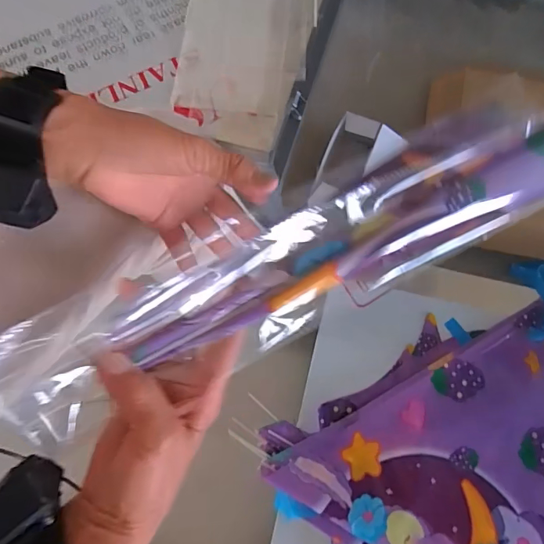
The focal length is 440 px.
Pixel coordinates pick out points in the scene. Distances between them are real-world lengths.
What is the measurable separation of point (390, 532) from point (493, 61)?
1.01 meters

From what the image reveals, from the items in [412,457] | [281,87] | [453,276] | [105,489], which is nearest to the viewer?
[105,489]

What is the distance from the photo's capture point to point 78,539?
28.9 centimetres

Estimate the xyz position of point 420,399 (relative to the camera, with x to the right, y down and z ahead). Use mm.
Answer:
(235, 198, 681)

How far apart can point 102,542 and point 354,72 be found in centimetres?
104.2

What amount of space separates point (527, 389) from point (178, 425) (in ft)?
1.97

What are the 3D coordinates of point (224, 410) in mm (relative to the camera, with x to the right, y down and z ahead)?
(-83, 254, 853)

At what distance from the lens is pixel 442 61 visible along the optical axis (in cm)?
100.3

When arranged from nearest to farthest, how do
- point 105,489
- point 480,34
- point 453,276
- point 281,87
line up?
point 105,489 → point 281,87 → point 453,276 → point 480,34

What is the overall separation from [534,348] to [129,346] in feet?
2.14

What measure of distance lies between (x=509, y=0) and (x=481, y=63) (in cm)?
16.8

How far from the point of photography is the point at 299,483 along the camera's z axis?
633 millimetres

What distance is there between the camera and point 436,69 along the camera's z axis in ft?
3.32

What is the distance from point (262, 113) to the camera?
445 mm

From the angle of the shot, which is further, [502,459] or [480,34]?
[480,34]

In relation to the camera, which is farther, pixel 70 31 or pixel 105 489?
pixel 70 31

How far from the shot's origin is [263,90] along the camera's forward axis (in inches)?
17.60

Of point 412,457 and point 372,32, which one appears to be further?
point 372,32

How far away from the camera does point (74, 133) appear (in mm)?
283

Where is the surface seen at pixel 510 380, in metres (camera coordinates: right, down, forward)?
(0.384, 0.173, 0.678)

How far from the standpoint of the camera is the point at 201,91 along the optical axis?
17.95 inches

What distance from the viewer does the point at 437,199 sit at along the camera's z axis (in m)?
0.35

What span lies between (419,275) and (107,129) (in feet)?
1.96
